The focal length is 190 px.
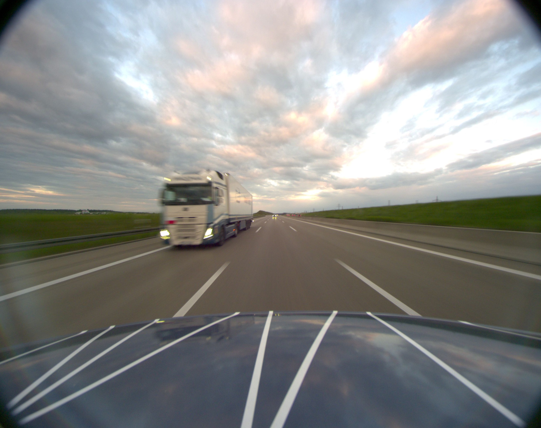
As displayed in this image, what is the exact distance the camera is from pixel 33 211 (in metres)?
11.0

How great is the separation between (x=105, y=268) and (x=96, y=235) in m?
5.74

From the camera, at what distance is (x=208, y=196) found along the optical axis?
9.60 meters

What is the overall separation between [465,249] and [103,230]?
19310 millimetres

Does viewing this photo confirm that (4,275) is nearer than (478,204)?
Yes

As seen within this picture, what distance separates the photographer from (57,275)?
5695mm

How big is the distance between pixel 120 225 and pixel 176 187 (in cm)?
975

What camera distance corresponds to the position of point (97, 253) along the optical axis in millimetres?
9120

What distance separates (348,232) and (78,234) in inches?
727

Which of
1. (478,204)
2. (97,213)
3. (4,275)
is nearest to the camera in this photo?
(4,275)

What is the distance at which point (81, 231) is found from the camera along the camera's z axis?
1145cm

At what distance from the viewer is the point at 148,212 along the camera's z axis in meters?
18.9

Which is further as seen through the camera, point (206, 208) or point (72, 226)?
point (72, 226)

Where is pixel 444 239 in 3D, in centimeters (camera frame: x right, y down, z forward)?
(701, 96, 772)

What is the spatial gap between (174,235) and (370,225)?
12.5 metres

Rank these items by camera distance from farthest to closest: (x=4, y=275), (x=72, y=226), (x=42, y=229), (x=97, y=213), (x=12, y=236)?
(x=97, y=213)
(x=72, y=226)
(x=42, y=229)
(x=12, y=236)
(x=4, y=275)

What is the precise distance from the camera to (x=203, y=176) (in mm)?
8810

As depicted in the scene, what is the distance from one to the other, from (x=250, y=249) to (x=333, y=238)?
19.9 ft

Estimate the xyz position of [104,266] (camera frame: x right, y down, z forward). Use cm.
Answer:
(-578, 174, 658)

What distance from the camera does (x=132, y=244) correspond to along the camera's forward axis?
11.7 meters

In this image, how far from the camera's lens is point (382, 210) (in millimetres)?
56075

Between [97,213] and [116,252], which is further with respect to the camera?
[97,213]

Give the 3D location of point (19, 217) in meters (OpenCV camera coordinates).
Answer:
(-12.59, 0.06, 9.48)
